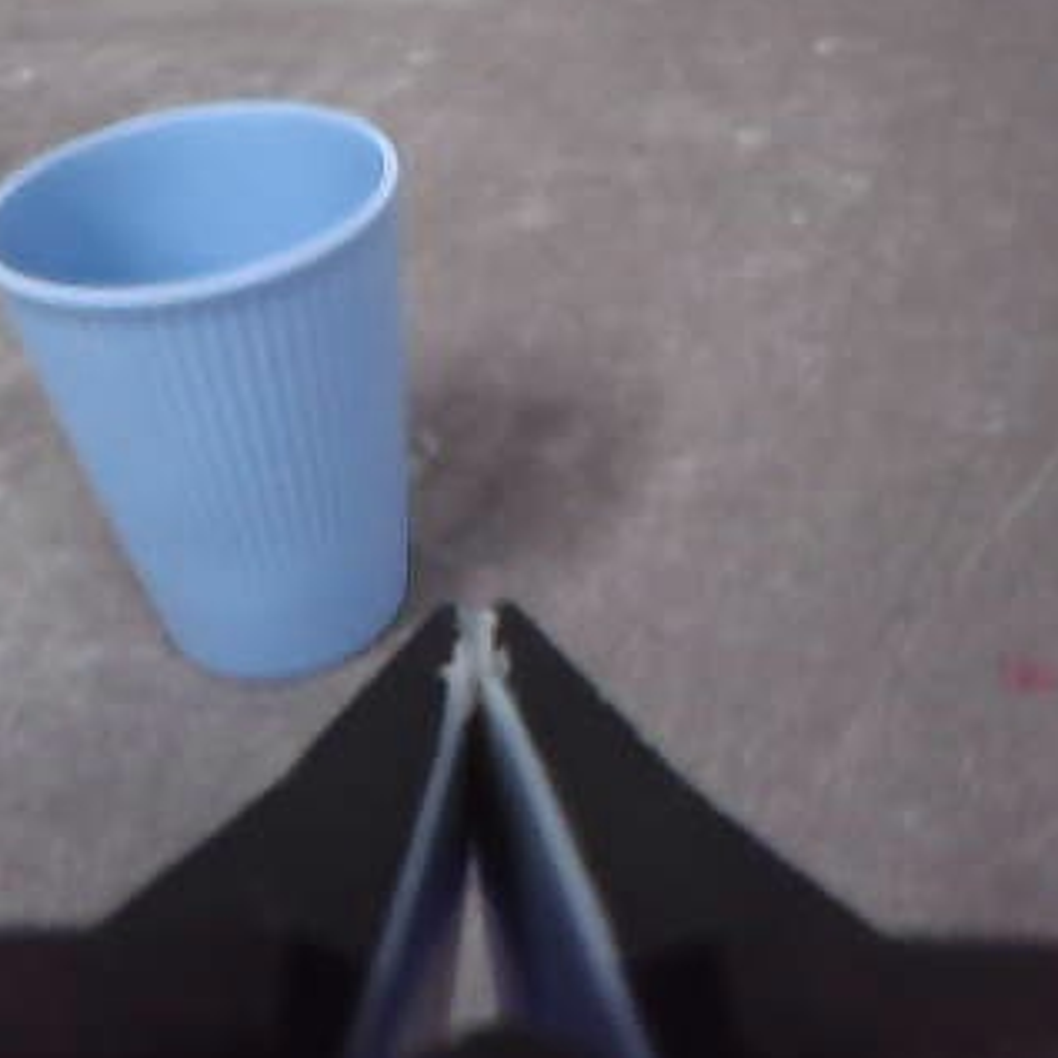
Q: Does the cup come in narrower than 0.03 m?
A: No
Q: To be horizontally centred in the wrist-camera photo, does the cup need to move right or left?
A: Right
